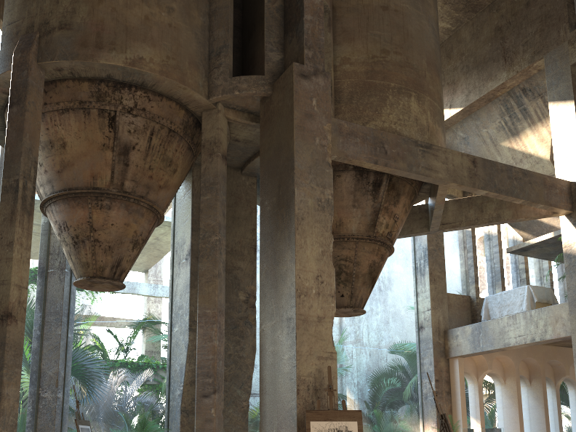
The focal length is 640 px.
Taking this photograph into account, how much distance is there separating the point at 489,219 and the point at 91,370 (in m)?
33.6

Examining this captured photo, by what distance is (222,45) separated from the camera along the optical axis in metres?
10.4

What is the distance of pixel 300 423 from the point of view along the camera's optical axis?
25.6ft

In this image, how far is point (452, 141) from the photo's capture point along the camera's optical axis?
17682mm

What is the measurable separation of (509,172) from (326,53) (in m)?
4.17

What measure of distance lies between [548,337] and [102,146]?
31.9 ft

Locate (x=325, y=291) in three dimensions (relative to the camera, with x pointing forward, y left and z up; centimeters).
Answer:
(861, -51, -101)

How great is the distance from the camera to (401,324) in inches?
2391

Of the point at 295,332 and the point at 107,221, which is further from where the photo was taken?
the point at 107,221

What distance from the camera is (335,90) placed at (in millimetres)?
11650

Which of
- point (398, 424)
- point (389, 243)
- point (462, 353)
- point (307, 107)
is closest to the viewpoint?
point (307, 107)

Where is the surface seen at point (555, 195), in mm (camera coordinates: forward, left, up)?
(12973, -5251, 378)

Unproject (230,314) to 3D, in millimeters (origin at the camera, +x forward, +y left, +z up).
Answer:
(11688, 1055, -1813)

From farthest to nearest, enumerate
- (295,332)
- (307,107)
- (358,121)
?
(358,121) > (307,107) > (295,332)

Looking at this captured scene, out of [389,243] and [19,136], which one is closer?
[19,136]

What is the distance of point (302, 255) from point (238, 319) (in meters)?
3.58

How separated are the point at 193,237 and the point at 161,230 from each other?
40.0 meters

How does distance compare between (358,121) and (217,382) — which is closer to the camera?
(217,382)

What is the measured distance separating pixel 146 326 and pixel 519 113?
41458 millimetres

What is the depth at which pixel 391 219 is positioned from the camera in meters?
12.2

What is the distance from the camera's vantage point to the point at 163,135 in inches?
401

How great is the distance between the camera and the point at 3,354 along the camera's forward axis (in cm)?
769

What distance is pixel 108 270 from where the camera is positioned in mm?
9942
